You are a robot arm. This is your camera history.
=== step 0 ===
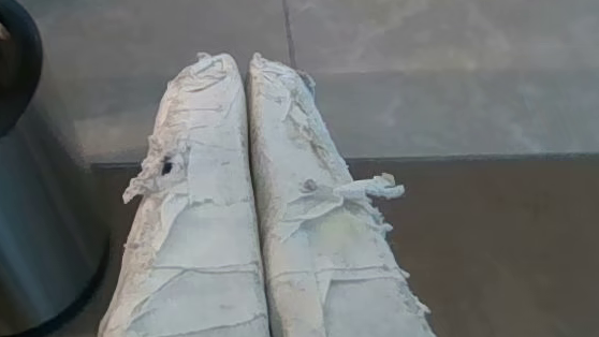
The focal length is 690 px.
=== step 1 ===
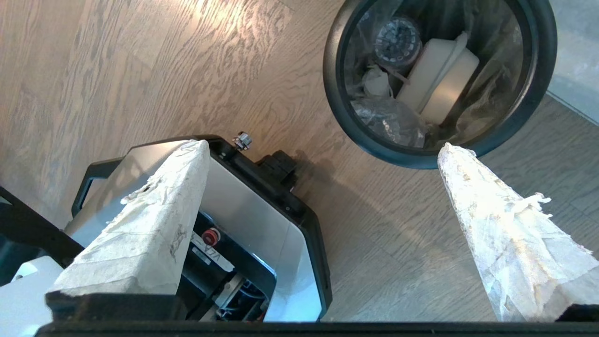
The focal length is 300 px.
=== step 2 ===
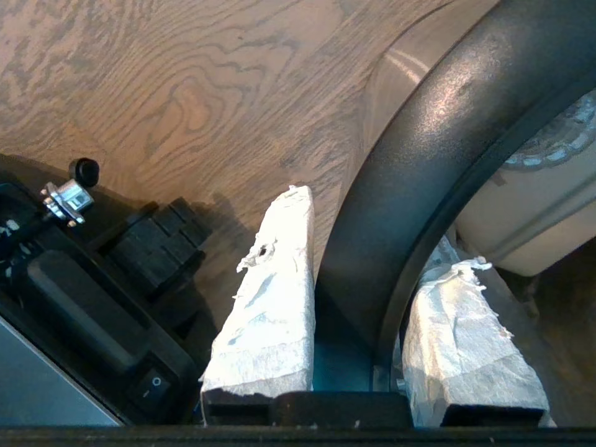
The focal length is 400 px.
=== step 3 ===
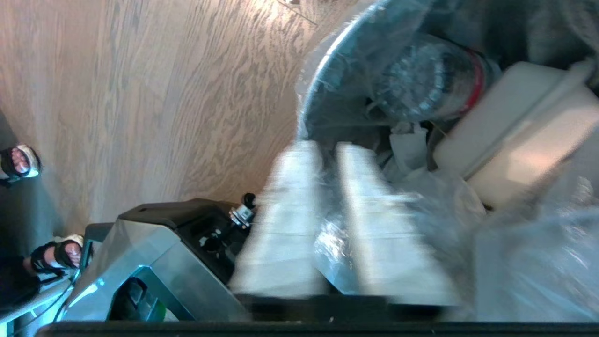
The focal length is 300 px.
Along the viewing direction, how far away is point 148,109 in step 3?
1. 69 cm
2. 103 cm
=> 1.
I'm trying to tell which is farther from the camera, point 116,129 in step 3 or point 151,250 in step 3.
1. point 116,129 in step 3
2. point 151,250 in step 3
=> 1.
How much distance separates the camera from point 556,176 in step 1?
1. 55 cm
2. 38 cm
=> 1.
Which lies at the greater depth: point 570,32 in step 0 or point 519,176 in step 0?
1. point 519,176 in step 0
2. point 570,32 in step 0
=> 2.
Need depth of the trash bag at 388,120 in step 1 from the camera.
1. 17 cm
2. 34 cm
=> 2.
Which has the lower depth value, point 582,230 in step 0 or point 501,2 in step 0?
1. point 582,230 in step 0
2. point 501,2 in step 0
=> 1.
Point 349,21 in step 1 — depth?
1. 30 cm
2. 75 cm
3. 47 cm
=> 1.
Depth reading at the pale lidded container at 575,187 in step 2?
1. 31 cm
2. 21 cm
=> 2.
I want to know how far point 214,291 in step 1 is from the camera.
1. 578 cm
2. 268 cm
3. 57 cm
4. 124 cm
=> 3.
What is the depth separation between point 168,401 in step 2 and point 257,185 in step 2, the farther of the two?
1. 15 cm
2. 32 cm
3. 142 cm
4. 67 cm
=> 1.
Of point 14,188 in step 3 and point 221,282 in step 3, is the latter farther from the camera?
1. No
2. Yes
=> 1.
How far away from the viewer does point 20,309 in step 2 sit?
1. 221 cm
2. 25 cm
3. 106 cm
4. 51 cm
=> 2.
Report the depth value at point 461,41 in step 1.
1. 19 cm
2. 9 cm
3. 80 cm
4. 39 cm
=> 4.
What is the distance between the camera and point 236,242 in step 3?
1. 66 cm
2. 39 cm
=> 2.
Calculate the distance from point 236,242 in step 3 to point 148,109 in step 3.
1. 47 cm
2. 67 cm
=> 1.
